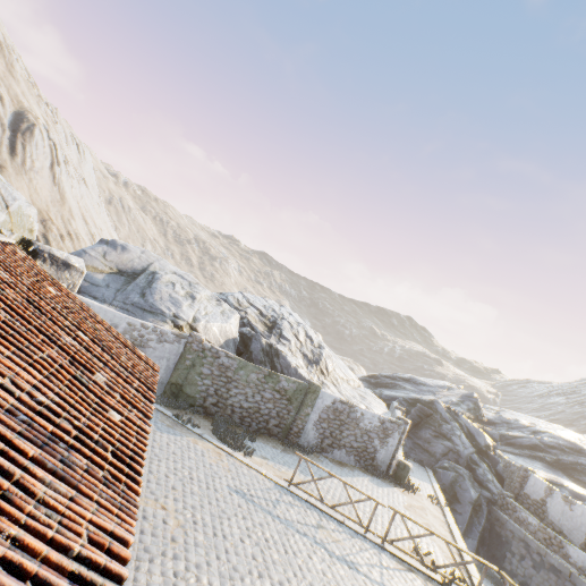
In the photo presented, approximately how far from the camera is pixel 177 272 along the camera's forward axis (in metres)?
22.9

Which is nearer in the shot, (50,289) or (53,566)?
(53,566)

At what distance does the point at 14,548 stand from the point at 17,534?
3.5 inches

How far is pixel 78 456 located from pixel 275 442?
14850 millimetres

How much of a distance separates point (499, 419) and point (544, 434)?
3750 millimetres

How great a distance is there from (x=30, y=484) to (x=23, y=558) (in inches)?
25.8

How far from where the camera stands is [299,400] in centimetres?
1795

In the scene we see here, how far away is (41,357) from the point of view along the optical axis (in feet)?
14.9

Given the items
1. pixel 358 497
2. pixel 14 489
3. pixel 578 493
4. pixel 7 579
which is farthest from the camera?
pixel 578 493

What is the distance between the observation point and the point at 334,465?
17.8 meters

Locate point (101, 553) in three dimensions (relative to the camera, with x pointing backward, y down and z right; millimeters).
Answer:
(-2735, 1986, -1461)

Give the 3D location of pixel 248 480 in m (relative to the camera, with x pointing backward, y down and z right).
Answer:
(-12.28, 6.35, -1.52)

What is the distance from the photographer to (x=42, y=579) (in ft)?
7.25

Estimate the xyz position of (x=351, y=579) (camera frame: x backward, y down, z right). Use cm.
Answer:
(-947, 746, 152)

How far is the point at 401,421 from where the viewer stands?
65.8 feet

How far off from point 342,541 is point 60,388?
10366mm

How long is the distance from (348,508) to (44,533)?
13.4 meters

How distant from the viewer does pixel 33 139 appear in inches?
1365

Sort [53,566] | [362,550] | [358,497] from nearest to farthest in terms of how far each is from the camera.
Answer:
[53,566] → [362,550] → [358,497]

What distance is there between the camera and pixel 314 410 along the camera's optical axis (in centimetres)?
1823

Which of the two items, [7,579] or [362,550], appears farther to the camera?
[362,550]

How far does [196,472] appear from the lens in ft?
36.9

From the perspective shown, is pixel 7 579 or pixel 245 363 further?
pixel 245 363
